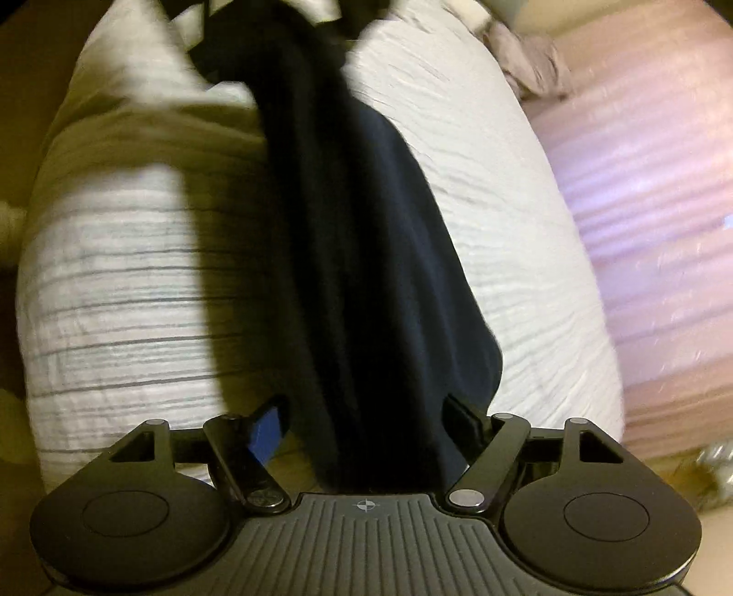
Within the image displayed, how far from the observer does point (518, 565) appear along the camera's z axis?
0.04 m

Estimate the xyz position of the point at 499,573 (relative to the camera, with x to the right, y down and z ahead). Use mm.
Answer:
(22, 40, 40)

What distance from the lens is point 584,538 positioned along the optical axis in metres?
0.04

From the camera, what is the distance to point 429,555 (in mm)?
45

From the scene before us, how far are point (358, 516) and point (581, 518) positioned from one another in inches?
1.68

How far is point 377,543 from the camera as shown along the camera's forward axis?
1.89 inches

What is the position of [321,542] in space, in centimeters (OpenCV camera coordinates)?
(-0.7, 3.7, 4.8)

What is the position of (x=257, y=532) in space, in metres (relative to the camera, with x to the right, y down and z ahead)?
(-0.018, 0.037, 0.049)

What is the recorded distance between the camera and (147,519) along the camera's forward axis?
1.81 inches

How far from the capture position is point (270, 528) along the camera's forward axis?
5.1 cm

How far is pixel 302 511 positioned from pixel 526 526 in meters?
0.04

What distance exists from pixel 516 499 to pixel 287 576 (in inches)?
1.72

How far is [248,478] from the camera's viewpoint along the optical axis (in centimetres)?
6.4

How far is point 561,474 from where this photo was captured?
2.34 inches

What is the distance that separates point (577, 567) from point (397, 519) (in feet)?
0.11

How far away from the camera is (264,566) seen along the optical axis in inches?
1.66

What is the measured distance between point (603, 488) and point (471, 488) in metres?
0.03
